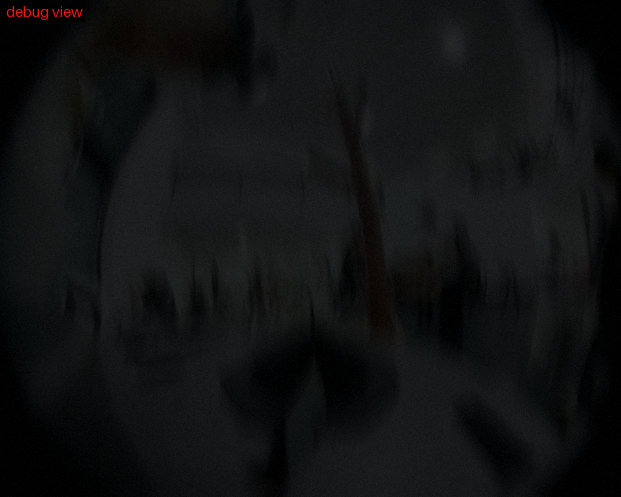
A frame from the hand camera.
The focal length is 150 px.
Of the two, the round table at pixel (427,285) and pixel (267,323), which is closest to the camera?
round table at pixel (427,285)
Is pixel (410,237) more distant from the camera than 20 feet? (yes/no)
No
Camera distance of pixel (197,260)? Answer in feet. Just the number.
16.7
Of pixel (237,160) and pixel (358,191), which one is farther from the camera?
pixel (237,160)
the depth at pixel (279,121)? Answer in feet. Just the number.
11.0
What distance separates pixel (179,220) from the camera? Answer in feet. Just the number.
9.9
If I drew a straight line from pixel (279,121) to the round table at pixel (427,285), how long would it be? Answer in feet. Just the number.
17.0
